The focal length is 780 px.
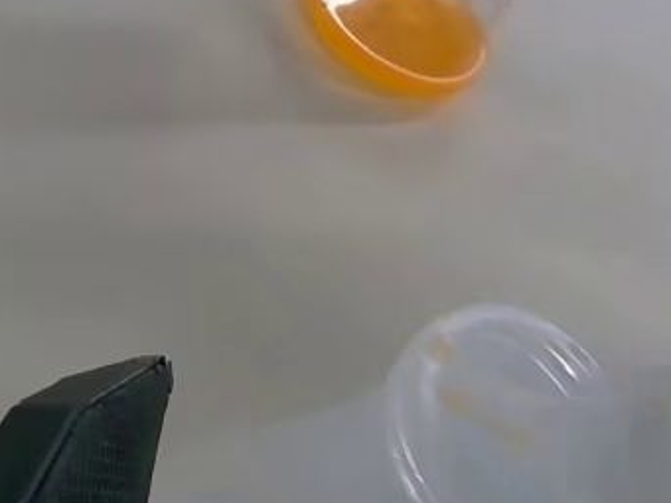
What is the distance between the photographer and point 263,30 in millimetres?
334

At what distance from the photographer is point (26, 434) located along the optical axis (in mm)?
71

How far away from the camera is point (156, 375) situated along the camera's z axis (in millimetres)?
98

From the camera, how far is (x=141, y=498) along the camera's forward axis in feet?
0.289

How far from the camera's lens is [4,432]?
72 mm

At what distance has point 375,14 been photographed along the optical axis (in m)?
0.365

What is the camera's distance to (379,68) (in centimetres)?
33.7

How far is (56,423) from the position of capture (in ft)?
0.237

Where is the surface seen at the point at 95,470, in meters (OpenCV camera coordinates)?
(-0.023, 0.021, 0.075)

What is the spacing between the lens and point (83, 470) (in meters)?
0.071
